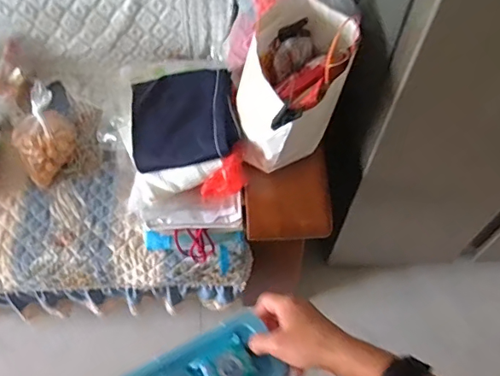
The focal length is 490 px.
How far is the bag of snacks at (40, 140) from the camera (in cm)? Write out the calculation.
Edge pixels: (37, 79), (45, 188)
Physical span ≈ 27.1 cm
Apparent span = √((45 - 37)² + (188 - 79)²) = 109 px
Distance from the camera = focal length × physical span / apparent span = 490 × 27.1 / 109 = 121.8 cm
